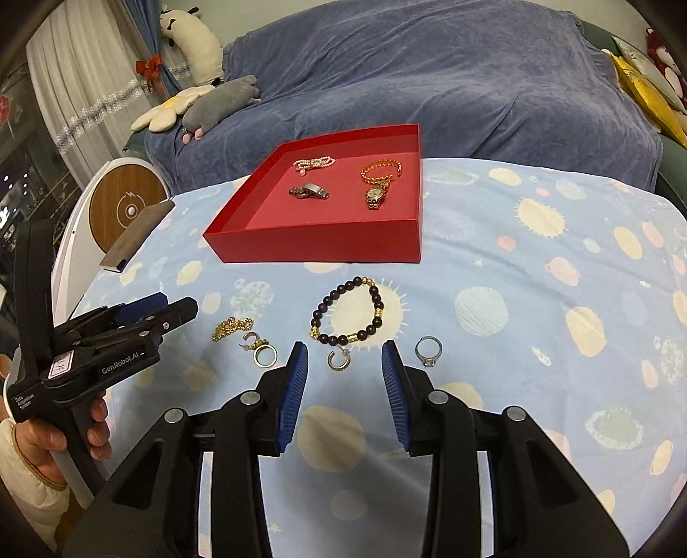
- Depth reading at the surface at column 480, row 239?
a. 23.8 centimetres
b. 51.8 centimetres
c. 35.1 centimetres
d. 16.1 centimetres
- a.
- Which of the two, the surface at column 253, row 99 or the red tray @ column 318, row 247, is further from the camera?
a. the red tray @ column 318, row 247
b. the surface at column 253, row 99
- b.
- what is the distance from camera to the surface at column 218, row 73 minus the distance to the surface at column 397, row 497
a. 108.5 centimetres
b. 161.8 centimetres
- a.
- Calculate the distance from the red tray @ column 318, row 247 to the surface at column 493, row 193.
a. 13.7 centimetres
b. 36.8 centimetres
c. 22.4 centimetres
- c.
- What's the camera depth reading for the surface at column 325, row 205?
a. 33.6 centimetres
b. 139.9 centimetres
c. 285.7 centimetres
d. 68.5 centimetres
- a.
- whats closer to the camera the surface at column 493, row 193 or the surface at column 411, row 317
a. the surface at column 411, row 317
b. the surface at column 493, row 193
- a.
- Between the surface at column 253, row 99 and the surface at column 325, row 205, how far is it?
a. 73.6 centimetres
b. 121.9 centimetres
- b.
